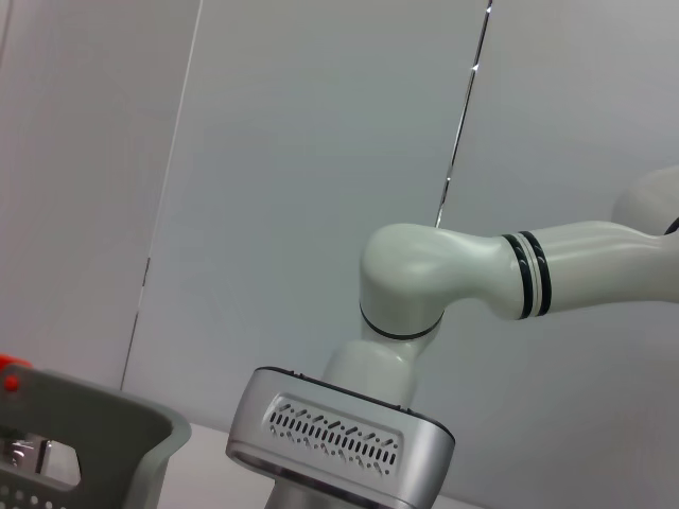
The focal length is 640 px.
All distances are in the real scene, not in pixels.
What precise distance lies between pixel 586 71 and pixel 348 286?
40.7 cm

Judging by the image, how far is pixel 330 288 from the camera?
873mm

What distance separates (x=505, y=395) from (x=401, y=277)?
0.527 metres

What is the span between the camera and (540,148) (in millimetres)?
831

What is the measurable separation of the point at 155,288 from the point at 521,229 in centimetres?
50.4

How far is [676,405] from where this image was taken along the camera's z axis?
809mm

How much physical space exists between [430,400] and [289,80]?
0.469 m

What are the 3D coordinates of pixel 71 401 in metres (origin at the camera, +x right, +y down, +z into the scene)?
(-0.148, 0.081, 0.371)

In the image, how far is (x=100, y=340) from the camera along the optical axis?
871 millimetres

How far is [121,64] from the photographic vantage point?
2.656 feet

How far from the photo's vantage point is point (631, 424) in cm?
81.7

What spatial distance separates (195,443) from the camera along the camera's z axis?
820 millimetres

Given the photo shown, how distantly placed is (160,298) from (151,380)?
0.116 m

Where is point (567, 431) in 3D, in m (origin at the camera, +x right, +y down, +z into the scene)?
(0.298, 0.219, 0.830)

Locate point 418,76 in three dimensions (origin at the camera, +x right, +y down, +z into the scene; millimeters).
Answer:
(113, -239, 852)

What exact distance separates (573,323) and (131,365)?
0.601 meters

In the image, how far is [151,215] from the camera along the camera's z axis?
35.44 inches

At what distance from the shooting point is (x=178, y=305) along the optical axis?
90.5 cm
